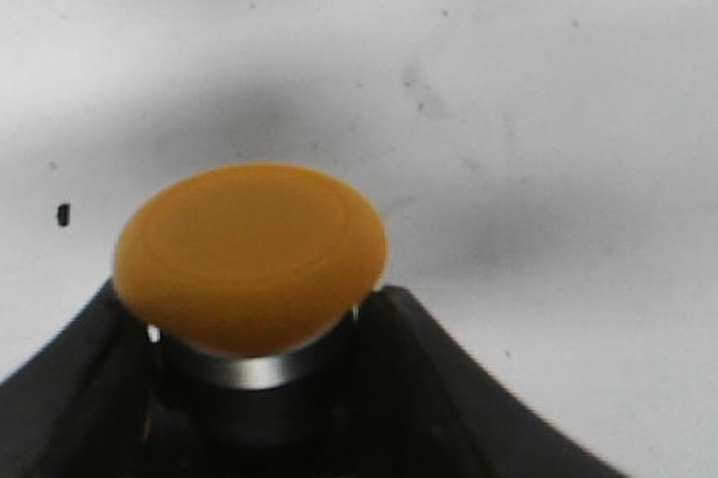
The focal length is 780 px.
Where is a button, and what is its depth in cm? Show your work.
Position in the image: (249, 257)
Edge pixels: (114, 259), (384, 259)
Size in pixels = 384 - 114 = 270 px
Real size ~ 3.8 cm
Distance = focal length * real size / size in pixels = 780 * 3.8 / 270 = 11.0 cm
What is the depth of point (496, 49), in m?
0.183
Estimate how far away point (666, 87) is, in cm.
18.5
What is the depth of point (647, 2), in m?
0.179
